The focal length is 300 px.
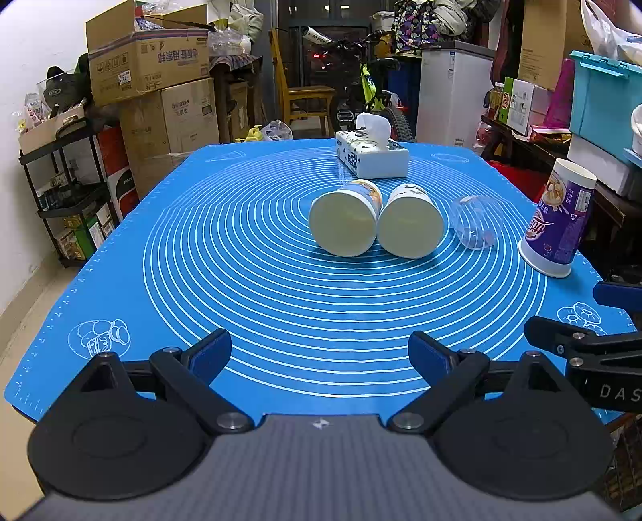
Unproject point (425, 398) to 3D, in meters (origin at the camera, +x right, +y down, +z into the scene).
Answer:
(0.026, 0.035, 0.068)

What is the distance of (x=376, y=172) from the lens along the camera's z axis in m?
0.455

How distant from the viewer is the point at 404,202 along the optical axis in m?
0.273

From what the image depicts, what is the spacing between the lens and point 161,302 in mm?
251

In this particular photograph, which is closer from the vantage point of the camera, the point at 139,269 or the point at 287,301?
the point at 287,301

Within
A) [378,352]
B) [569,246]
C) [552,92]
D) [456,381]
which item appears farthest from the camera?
[552,92]

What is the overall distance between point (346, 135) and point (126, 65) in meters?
0.792

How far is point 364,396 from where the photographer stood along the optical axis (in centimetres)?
18.4

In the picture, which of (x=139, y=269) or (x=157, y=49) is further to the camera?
(x=157, y=49)

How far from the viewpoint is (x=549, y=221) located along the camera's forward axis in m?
0.255

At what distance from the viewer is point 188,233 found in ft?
1.134

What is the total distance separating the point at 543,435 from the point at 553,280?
0.311m

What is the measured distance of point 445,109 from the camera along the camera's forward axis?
4.437 feet

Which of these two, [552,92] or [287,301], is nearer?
[287,301]

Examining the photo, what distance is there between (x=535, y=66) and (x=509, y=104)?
215 millimetres

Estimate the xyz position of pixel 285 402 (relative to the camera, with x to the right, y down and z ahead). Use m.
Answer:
(-0.024, 0.092, 0.181)

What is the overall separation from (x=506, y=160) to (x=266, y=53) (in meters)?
1.704

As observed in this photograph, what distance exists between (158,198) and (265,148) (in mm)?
272

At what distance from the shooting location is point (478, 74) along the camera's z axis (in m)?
1.126

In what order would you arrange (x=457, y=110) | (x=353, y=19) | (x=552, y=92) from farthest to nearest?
1. (x=353, y=19)
2. (x=457, y=110)
3. (x=552, y=92)

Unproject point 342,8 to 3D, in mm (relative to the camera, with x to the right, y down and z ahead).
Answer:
(201, -2601, 2237)

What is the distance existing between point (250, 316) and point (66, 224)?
1.142m

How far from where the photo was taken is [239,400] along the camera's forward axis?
0.181 metres
